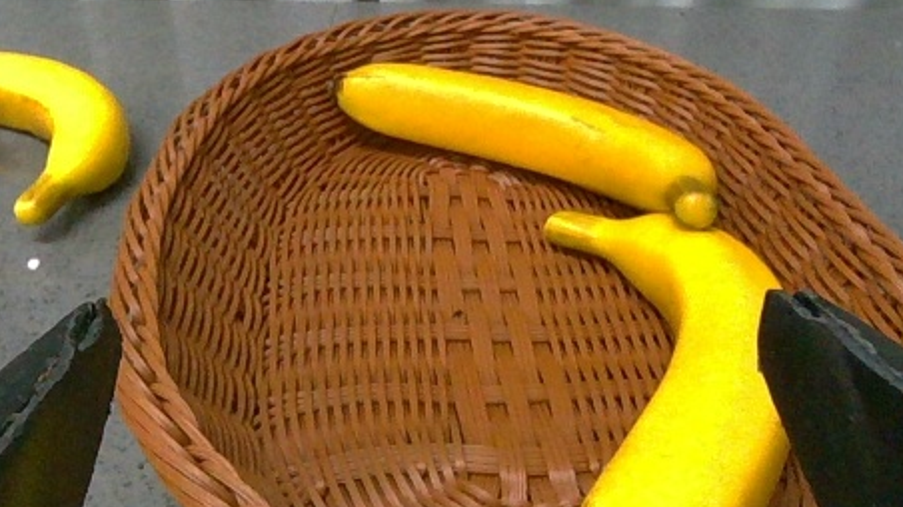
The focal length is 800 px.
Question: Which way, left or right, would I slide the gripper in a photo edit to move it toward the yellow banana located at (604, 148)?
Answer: Right.

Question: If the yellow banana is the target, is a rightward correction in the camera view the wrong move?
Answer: No.

